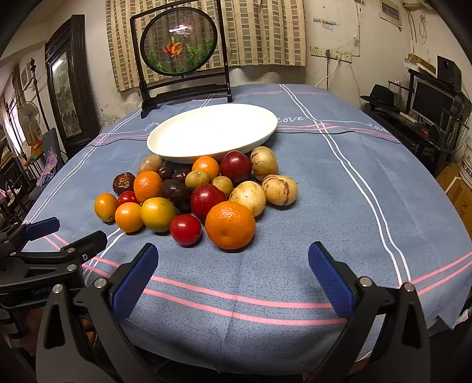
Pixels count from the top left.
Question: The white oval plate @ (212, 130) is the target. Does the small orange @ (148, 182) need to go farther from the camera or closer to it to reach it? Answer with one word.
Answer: Farther

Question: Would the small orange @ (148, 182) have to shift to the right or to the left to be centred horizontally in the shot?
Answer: Right

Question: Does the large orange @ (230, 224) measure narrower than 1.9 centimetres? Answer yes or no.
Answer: No

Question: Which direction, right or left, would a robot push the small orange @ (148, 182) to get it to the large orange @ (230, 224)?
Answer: Right

